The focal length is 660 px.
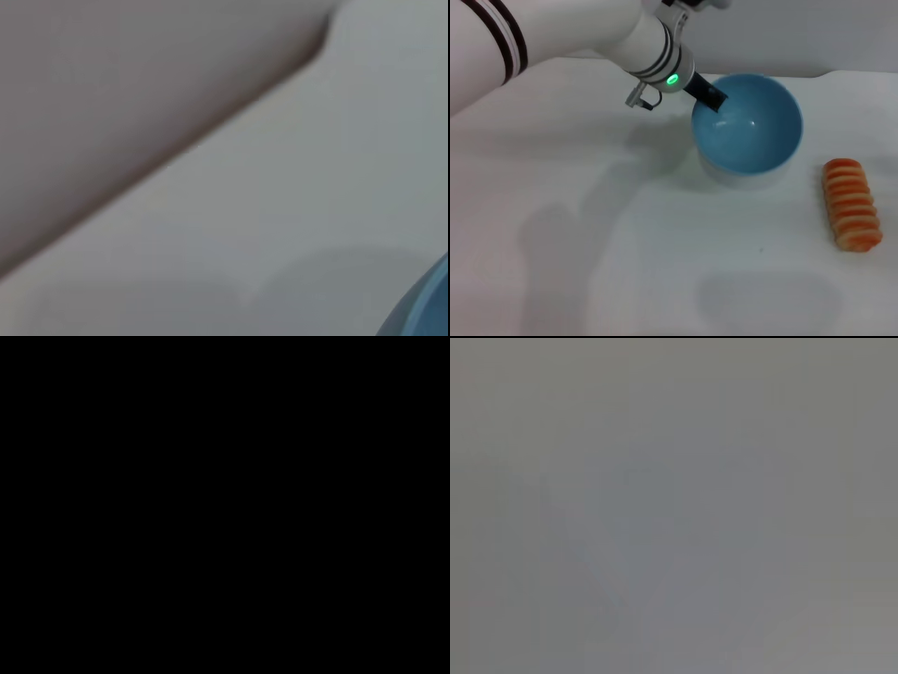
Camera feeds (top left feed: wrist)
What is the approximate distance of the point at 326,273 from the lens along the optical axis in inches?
13.25

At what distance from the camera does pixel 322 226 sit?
351 millimetres

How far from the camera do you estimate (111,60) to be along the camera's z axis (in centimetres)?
31.3

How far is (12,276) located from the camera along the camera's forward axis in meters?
0.33

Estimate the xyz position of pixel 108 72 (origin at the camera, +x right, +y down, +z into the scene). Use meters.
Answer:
(-0.056, -0.046, 0.317)

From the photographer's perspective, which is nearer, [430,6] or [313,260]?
[313,260]

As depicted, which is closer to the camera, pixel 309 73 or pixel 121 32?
pixel 121 32

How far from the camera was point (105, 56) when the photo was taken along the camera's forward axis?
308mm

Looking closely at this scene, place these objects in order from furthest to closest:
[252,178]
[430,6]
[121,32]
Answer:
[430,6] > [252,178] > [121,32]

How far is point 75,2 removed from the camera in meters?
0.27

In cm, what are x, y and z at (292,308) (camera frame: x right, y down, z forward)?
(3.2, 6.8, 32.7)

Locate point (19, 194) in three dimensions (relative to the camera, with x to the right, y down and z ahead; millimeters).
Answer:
(-104, 13, 331)

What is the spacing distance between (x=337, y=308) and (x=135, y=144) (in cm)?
14.1

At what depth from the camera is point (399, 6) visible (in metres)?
0.44

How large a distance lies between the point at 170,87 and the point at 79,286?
117mm

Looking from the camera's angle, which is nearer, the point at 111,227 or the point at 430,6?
the point at 111,227

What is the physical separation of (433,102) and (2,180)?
9.70 inches

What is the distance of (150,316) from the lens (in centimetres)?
32.2

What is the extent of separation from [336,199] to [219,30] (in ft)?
0.36

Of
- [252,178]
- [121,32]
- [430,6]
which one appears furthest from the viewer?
[430,6]

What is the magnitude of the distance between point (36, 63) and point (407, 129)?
214mm

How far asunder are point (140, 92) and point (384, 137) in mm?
141

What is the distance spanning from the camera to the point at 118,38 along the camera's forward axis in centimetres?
30.5
